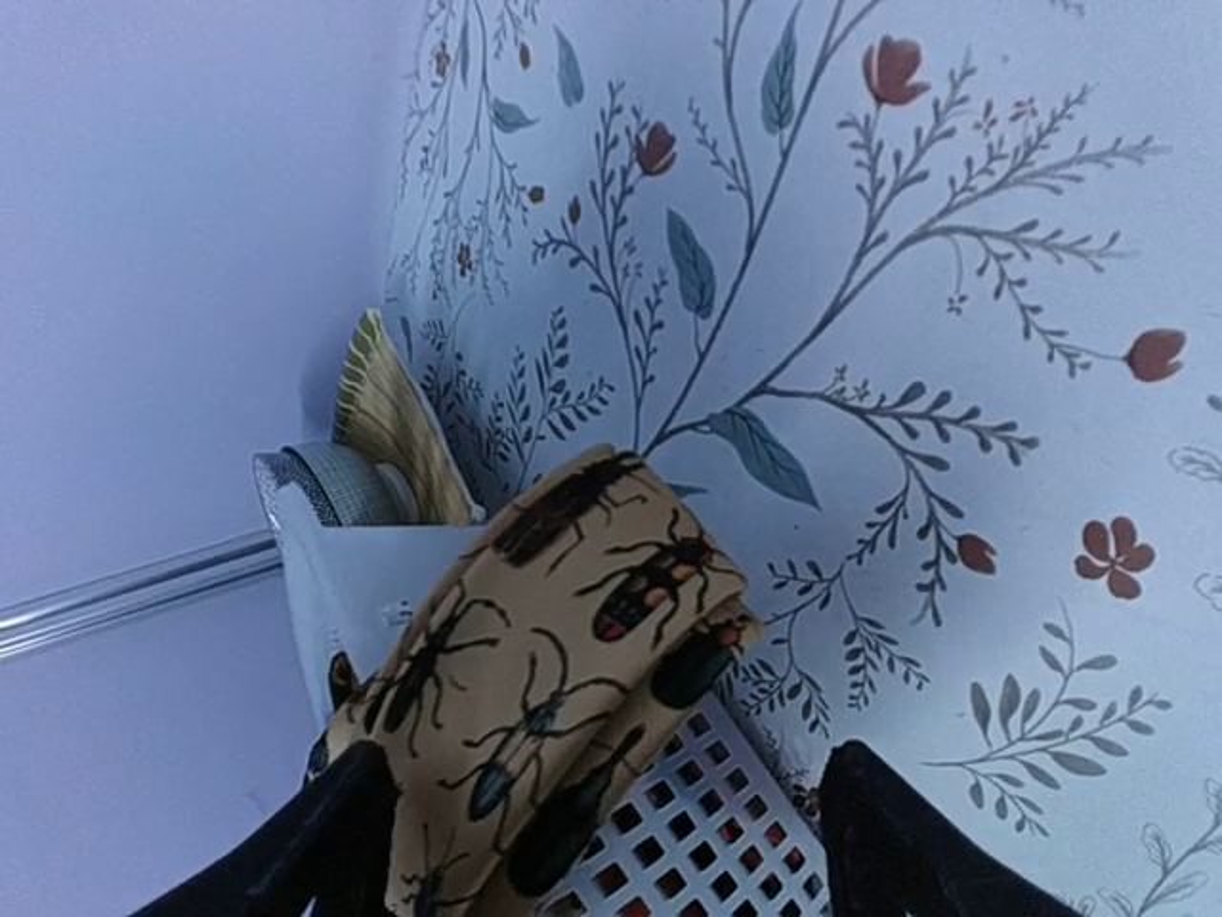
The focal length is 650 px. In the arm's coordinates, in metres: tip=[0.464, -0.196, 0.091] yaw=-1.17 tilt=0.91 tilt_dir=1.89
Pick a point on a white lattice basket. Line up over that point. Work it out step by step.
White lattice basket: pixel (707, 839)
Spot straight below the gripper: (607, 778)
Offset right in the image ≈ -0.011 m, after correcting for the viewing angle (in raw pixels, the point is right of the landing spot)
Offset up in the image ≈ -0.069 m
Image right, in the arm's axes = (cos(yaw), sin(yaw)) = (cos(-1.17), sin(-1.17)) = (0.390, -0.921)
Image up, in the arm's axes = (-sin(yaw), cos(yaw)) = (0.921, 0.390)
Move = offset right × image right + offset up × image up = -0.011 × (0.390, -0.921) + (-0.069) × (0.921, 0.390) = (-0.068, -0.017) m
New position = tip + move = (0.464, -0.196) + (-0.068, -0.017) = (0.396, -0.213) m
Length of the move = √((-0.068)² + (-0.017)²) = 0.070 m
Already lined up (within 0.02 m)? 0.070 ≥ 0.02, so no
